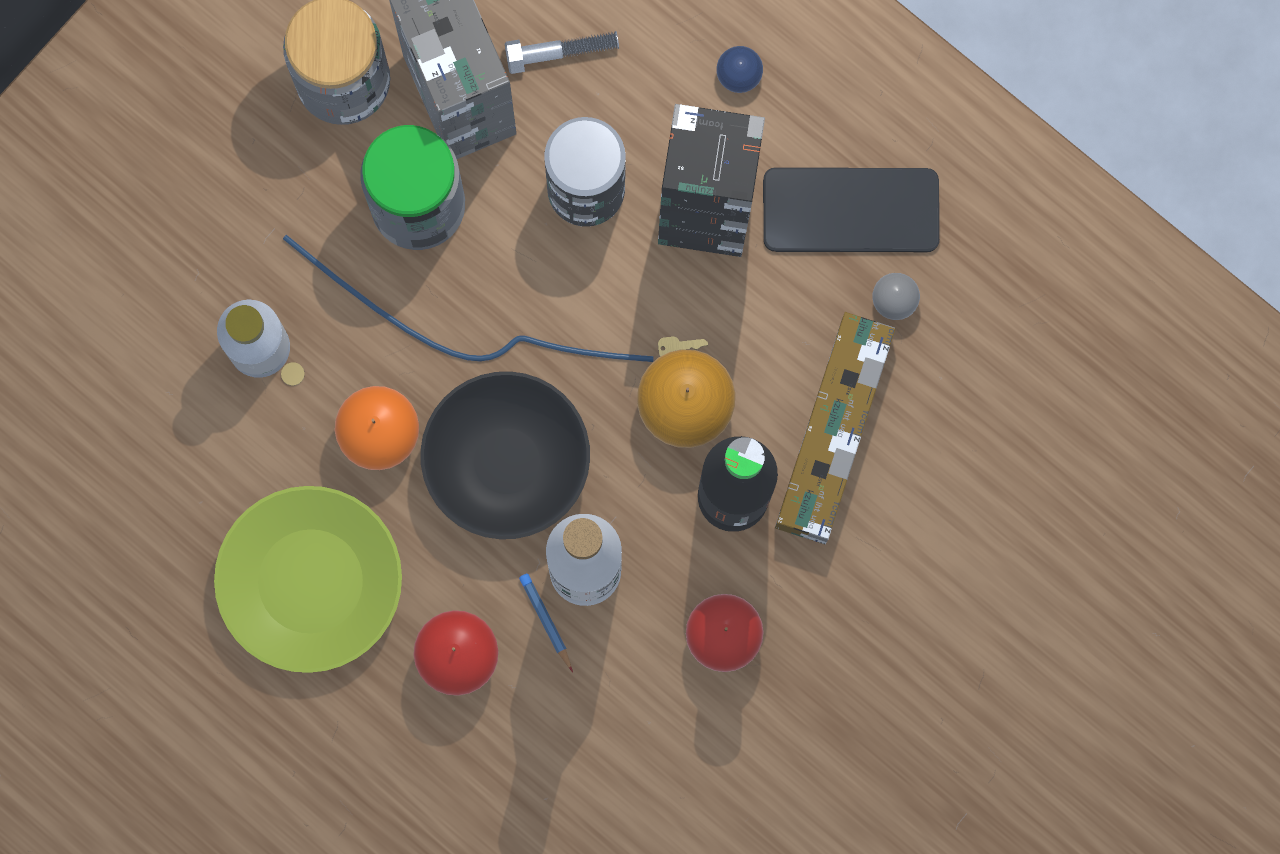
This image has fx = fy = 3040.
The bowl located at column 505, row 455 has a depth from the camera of 2.55 meters.
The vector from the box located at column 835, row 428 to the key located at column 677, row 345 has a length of 0.15 meters.
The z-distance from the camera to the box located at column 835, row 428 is 2.52 meters.
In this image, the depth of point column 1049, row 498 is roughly 2.56 meters.
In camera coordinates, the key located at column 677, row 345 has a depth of 2.57 meters.
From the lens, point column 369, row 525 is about 2.53 meters away.
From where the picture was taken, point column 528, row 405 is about 2.55 meters away.
